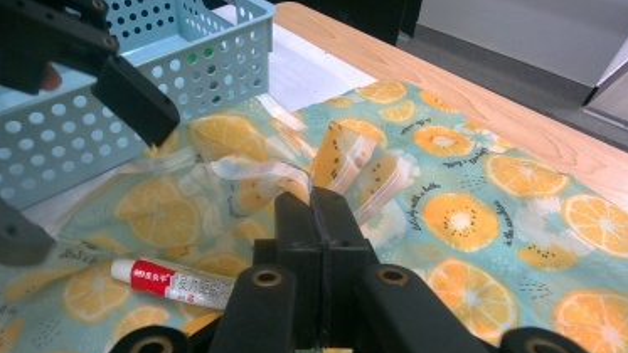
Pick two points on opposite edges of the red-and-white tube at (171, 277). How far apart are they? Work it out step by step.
Physical size ≈ 2.0 cm
Edge pixels: (166, 299), (175, 264)
Size in pixels = √((175 − 166)² + (299 − 264)²) = 36 px
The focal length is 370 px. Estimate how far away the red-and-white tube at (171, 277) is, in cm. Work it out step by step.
Distance from the camera = focal length × physical size / size in pixels = 370 × 2.0 / 36 = 20.6 cm
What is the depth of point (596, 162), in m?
0.310
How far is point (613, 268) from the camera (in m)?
0.213
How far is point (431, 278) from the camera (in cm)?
22.4
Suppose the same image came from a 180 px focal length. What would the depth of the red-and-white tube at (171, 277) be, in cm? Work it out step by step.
Distance from the camera = focal length × physical size / size in pixels = 180 × 2.0 / 36 = 10.0 cm
